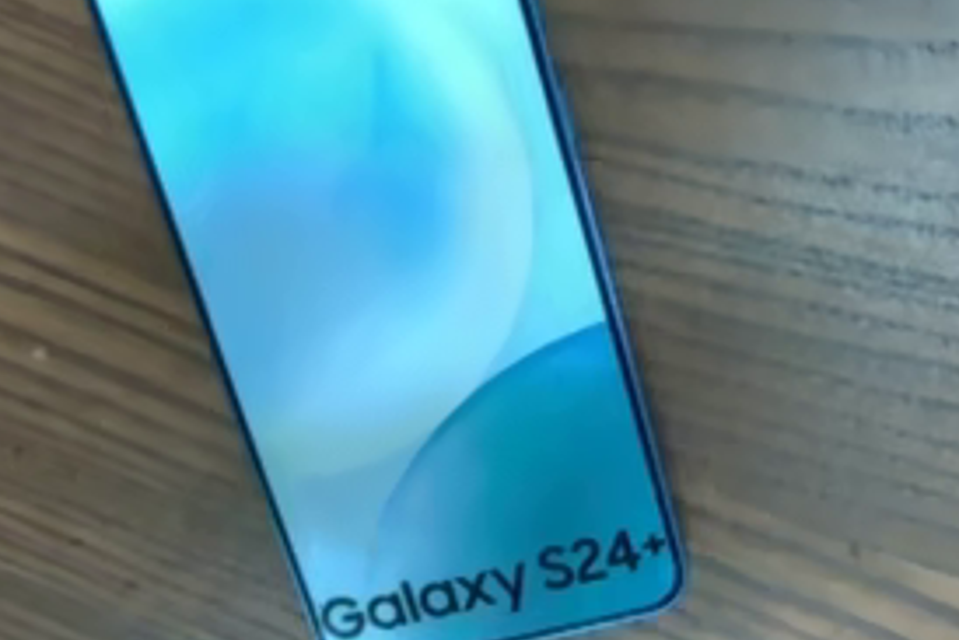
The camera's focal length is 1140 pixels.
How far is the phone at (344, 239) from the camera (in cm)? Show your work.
Real size ≈ 7.4 cm
Edges: (191, 283), (578, 172)
Size in pixels = √((578 - 191)² + (283 - 172)²) = 403 px
Distance from the camera = focal length · real size / size in pixels = 1140 · 7.4 / 403 = 20.9 cm
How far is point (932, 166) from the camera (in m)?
0.203
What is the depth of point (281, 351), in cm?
21.2
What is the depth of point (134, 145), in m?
0.212
